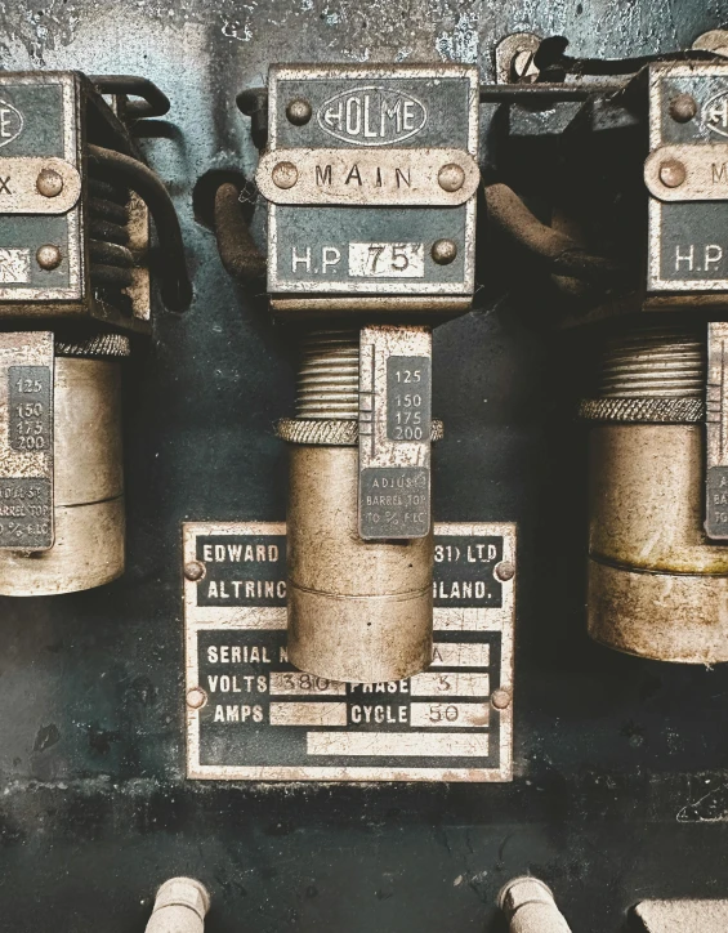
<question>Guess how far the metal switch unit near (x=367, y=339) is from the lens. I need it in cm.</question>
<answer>23.2 cm.</answer>
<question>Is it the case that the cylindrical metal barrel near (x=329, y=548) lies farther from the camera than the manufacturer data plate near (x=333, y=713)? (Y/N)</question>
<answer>N.</answer>
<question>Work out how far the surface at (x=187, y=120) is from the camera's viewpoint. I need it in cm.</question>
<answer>28.2 cm.</answer>
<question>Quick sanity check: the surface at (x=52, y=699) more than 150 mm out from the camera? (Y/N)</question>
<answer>Y.</answer>
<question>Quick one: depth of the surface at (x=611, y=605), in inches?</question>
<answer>9.8 in.</answer>
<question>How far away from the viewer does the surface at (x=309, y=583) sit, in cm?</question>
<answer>24.4 cm.</answer>
